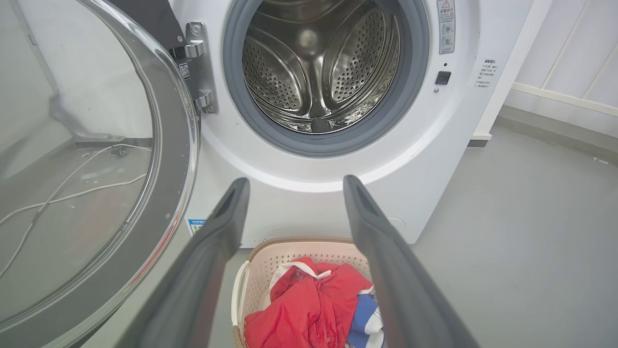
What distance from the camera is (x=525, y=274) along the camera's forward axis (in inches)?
24.88

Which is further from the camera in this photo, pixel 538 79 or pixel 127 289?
pixel 538 79

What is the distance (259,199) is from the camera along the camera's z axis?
52.3 centimetres

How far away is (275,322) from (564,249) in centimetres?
91.2

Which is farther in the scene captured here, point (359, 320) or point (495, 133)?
point (495, 133)

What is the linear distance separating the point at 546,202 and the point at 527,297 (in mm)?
511

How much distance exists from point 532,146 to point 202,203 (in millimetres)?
1635

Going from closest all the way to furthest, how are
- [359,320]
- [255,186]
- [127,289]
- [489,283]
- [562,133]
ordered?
[127,289]
[359,320]
[255,186]
[489,283]
[562,133]

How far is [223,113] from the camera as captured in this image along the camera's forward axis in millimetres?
426

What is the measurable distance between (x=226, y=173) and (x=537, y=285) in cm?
85.2

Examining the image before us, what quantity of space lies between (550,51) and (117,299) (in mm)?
2074

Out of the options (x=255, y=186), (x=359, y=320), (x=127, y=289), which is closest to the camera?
(x=127, y=289)

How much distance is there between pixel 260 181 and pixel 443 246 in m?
0.588

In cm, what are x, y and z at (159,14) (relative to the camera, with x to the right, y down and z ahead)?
(-17.5, -18.2, 27.4)

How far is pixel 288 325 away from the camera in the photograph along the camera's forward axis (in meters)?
0.404

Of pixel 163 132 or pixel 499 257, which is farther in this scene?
pixel 499 257

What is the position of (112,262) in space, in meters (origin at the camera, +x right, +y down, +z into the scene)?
(-0.223, 0.110, 0.265)

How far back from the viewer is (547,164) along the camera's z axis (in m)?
1.098

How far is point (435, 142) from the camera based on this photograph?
46.3 cm

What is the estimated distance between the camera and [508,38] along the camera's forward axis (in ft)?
1.174

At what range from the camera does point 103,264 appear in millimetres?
261

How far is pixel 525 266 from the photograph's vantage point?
0.651 metres

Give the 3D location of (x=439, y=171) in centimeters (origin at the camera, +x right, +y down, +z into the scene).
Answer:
(28.6, 1.0, 50.9)
